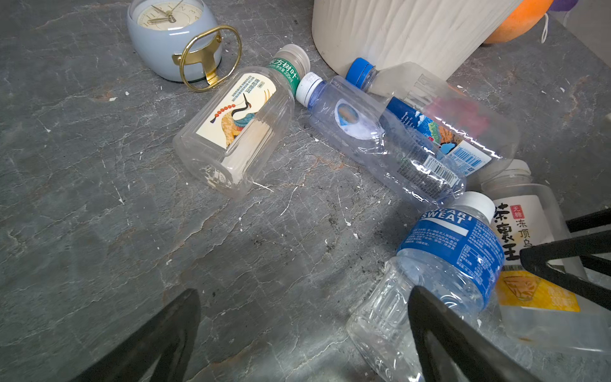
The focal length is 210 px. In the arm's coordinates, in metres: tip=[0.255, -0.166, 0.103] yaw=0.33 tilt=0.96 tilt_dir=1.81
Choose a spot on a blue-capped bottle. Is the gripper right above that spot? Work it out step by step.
Blue-capped bottle: at (476, 136)
Spot straight below the gripper: (289, 303)
Gap right in the picture ≈ 0.167 m
Gap up in the picture ≈ 0.128 m
Picture right, in the arm's axes = (cos(yaw), sin(yaw)) = (cos(0.33), sin(0.33)) = (0.946, 0.324)
Picture up, in the arm's axes = (-sin(yaw), cos(yaw)) = (-0.324, 0.946)
Move = gap right × picture right + gap up × picture up = 0.167 × (0.946, 0.324) + 0.128 × (-0.324, 0.946) = (0.117, 0.175) m
Target = tip + move = (0.255, -0.166) + (0.117, 0.175) = (0.372, 0.009) m
Length of the move = √(0.117² + 0.175²) = 0.211 m
Lined up (within 0.02 m)? 0.211 ≥ 0.02, so no
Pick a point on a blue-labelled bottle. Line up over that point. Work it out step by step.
Blue-labelled bottle: at (363, 130)
Spot straight below the gripper: (289, 303)
Gap right in the picture ≈ 0.061 m
Gap up in the picture ≈ 0.129 m
Picture right, in the arm's axes = (cos(yaw), sin(yaw)) = (cos(0.33), sin(0.33)) = (0.946, 0.324)
Picture up, in the arm's axes = (-sin(yaw), cos(yaw)) = (-0.324, 0.946)
Move = gap right × picture right + gap up × picture up = 0.061 × (0.946, 0.324) + 0.129 × (-0.324, 0.946) = (0.016, 0.142) m
Target = tip + move = (0.255, -0.166) + (0.016, 0.142) = (0.271, -0.024) m
Length of the move = √(0.016² + 0.142²) = 0.143 m
Lined up to begin with (within 0.02 m)? 0.143 ≥ 0.02, so no
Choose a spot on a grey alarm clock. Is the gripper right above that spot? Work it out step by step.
Grey alarm clock: at (164, 24)
Spot straight below the gripper: (289, 303)
Gap right in the picture ≈ -0.135 m
Gap up in the picture ≈ 0.231 m
Picture right, in the arm's axes = (cos(yaw), sin(yaw)) = (cos(0.33), sin(0.33)) = (0.946, 0.324)
Picture up, in the arm's axes = (-sin(yaw), cos(yaw)) = (-0.324, 0.946)
Move = gap right × picture right + gap up × picture up = -0.135 × (0.946, 0.324) + 0.231 × (-0.324, 0.946) = (-0.203, 0.175) m
Target = tip + move = (0.255, -0.166) + (-0.203, 0.175) = (0.052, 0.009) m
Length of the move = √((-0.203)² + 0.175²) = 0.268 m
Lined up (within 0.02 m)? 0.268 ≥ 0.02, so no
